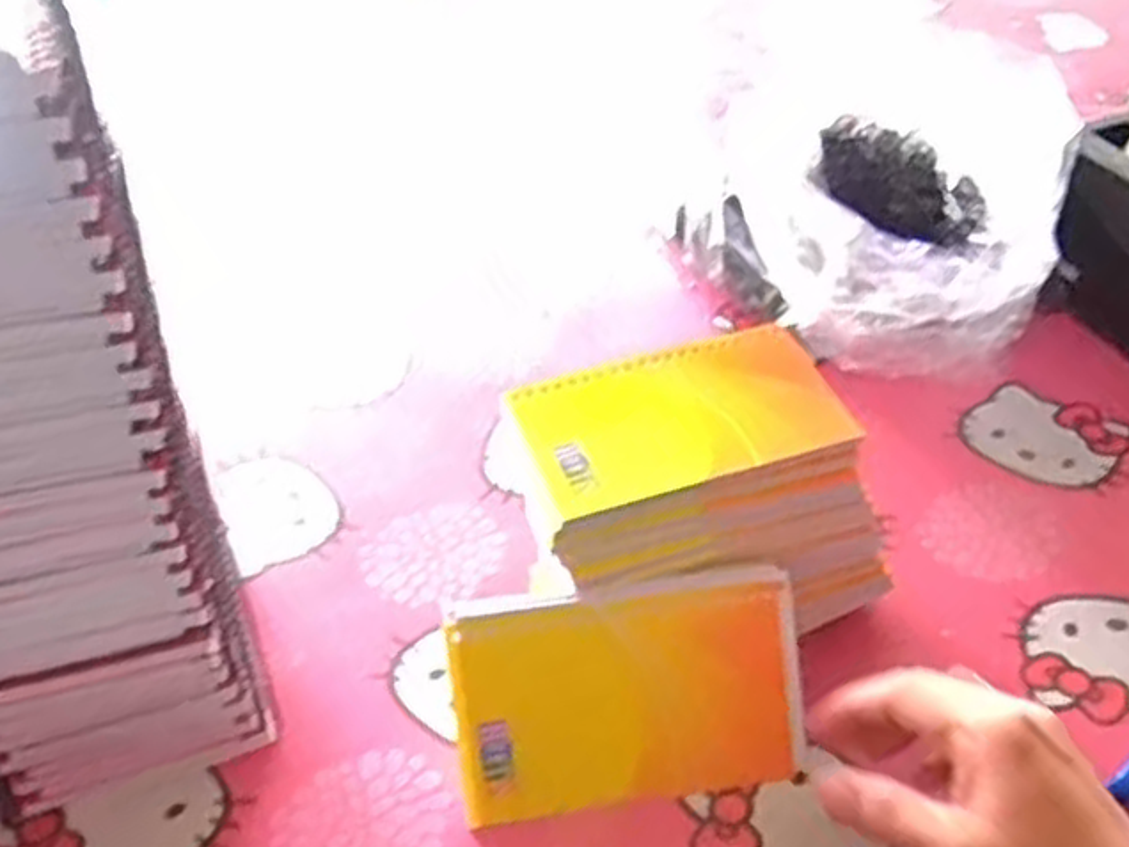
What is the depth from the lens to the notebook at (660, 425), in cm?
48.0
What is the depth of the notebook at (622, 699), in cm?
45.7
